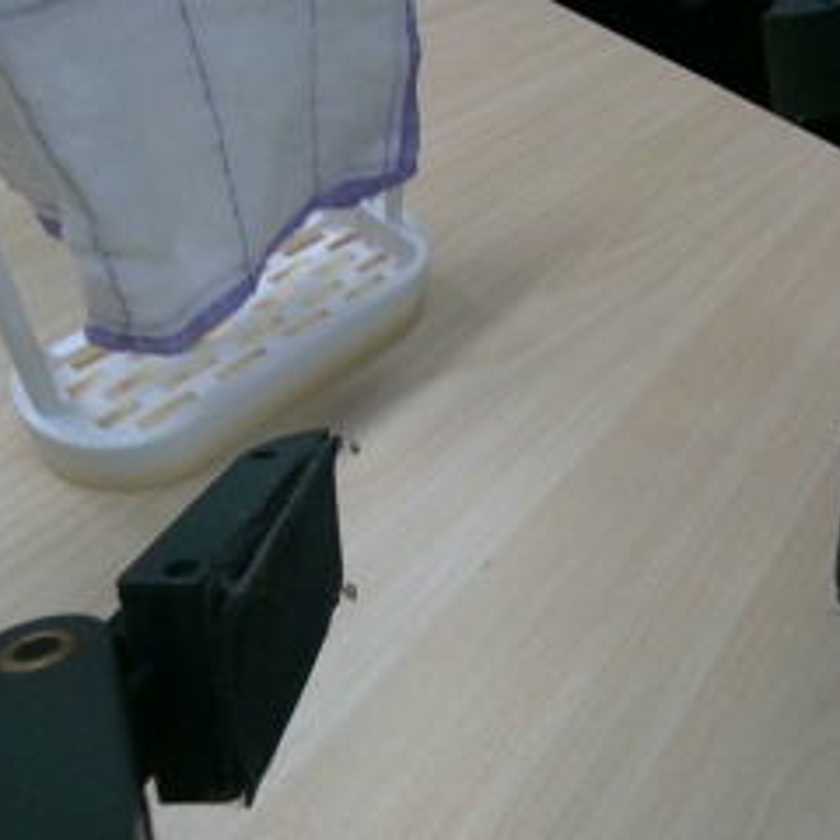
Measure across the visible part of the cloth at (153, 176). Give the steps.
Real size ≈ 12.3 cm
Endpoints: (5, 176), (411, 176)
Size in pixels = 411 − 5 = 406 px
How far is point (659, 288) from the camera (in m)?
0.373
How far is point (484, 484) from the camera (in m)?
0.277
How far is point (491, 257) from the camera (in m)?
0.363
